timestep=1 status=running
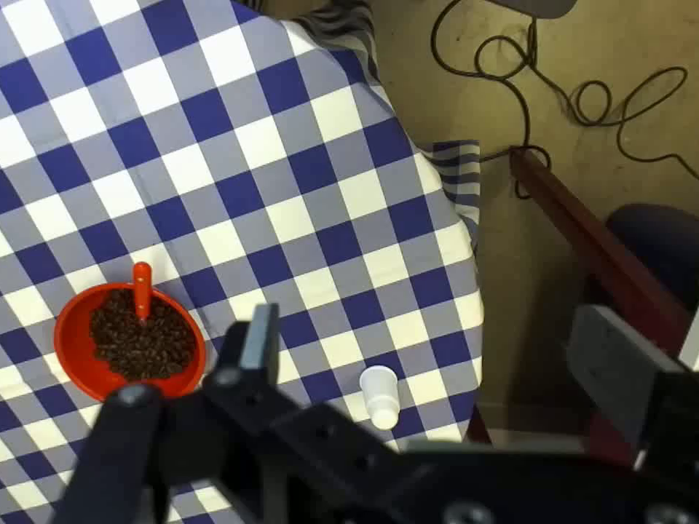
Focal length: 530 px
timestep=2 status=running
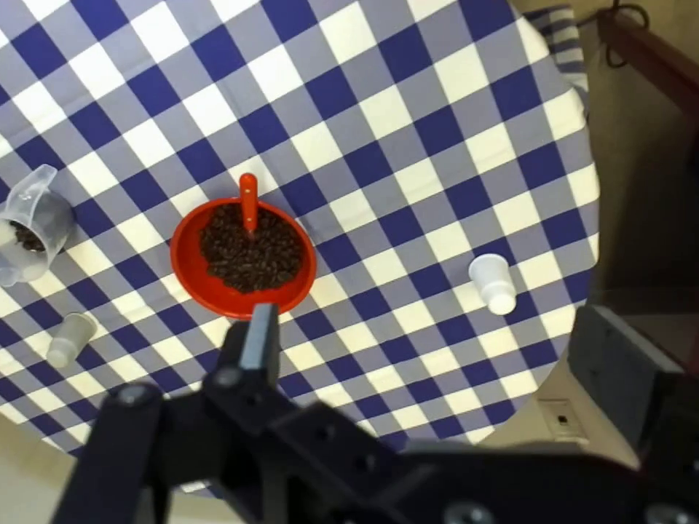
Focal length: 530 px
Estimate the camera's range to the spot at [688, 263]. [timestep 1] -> 100.2 cm.
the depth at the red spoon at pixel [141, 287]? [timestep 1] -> 50.5 cm.
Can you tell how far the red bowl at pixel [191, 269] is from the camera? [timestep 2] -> 61.2 cm.
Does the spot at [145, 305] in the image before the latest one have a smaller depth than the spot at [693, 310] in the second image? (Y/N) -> Y.
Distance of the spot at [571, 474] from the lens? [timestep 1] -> 9.3 cm.
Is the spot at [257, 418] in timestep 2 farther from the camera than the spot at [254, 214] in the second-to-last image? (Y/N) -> N.
